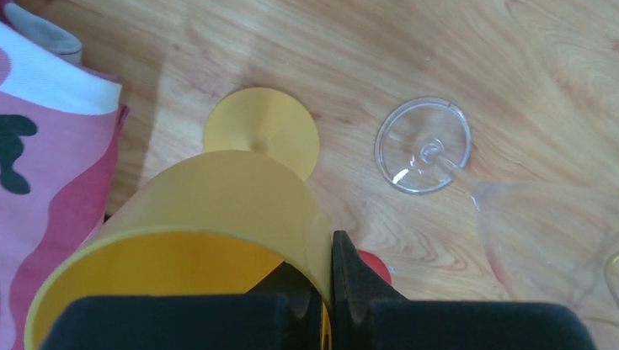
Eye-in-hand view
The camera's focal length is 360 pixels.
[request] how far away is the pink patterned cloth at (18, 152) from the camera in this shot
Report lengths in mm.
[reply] Looks like 174 mm.
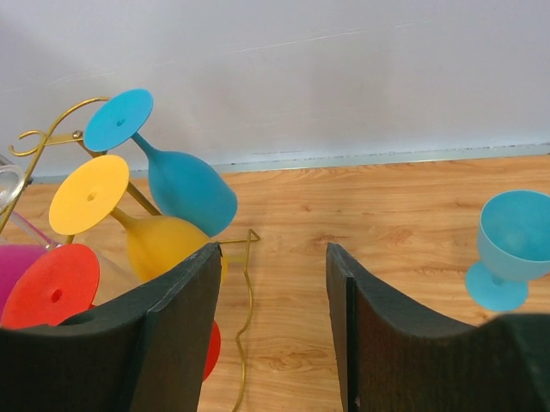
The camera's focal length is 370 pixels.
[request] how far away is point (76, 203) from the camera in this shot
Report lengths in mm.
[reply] Looks like 296 mm.
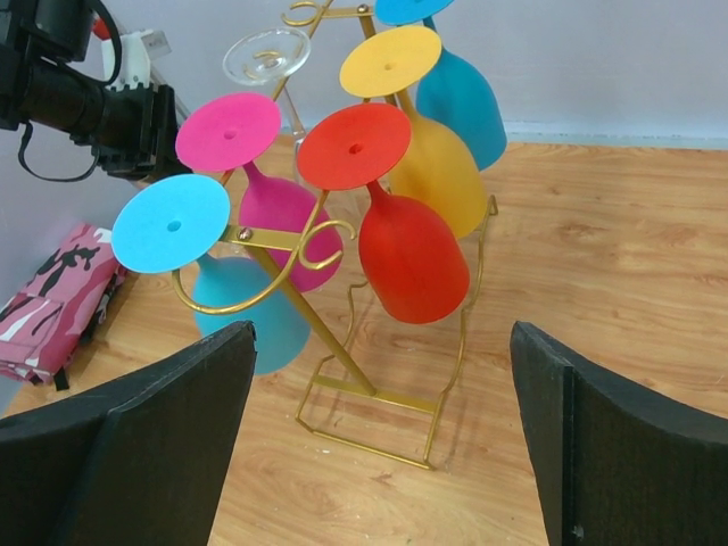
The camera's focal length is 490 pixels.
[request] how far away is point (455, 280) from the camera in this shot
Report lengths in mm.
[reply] Looks like 385 mm.
